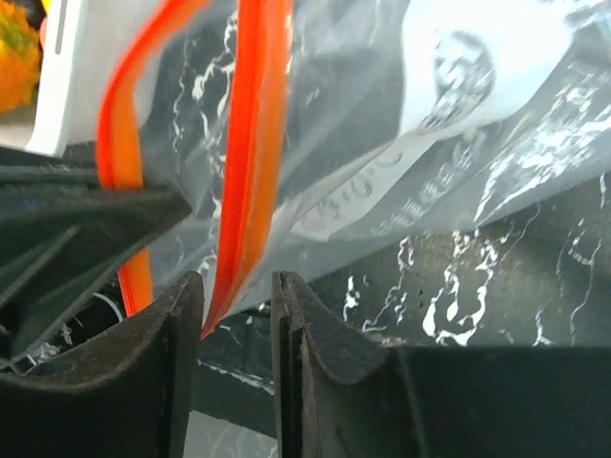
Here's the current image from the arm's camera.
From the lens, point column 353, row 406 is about 51 millimeters away.
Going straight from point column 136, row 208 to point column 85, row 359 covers 73 millimeters.
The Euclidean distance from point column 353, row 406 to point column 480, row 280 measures 335 millimeters.
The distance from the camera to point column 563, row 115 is 324 millimeters.
